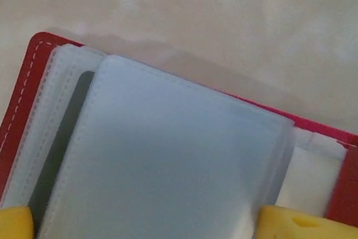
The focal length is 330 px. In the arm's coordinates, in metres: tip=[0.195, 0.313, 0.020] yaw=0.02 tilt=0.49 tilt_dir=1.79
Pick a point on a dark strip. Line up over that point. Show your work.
Dark strip: pixel (63, 136)
Going straight down, the gripper lands at: (146, 223)
Error right in the picture: about -0.025 m
Error up in the picture: about 0.023 m
Picture right, in the arm's axes = (cos(yaw), sin(yaw)) = (cos(0.02), sin(0.02)) = (1.000, 0.020)
Picture up, in the arm's axes = (-sin(yaw), cos(yaw)) = (-0.020, 1.000)
Move = error right * picture right + error up * picture up = -0.025 * (1.000, 0.020) + 0.023 * (-0.020, 1.000) = (-0.025, 0.022) m
New position = tip + move = (0.195, 0.313) + (-0.025, 0.022) = (0.170, 0.335) m
Length of the move = sqrt((-0.025)^2 + 0.022^2) = 0.033 m
Lined up before the move (within 0.02 m)? 0.033 >= 0.02, so no
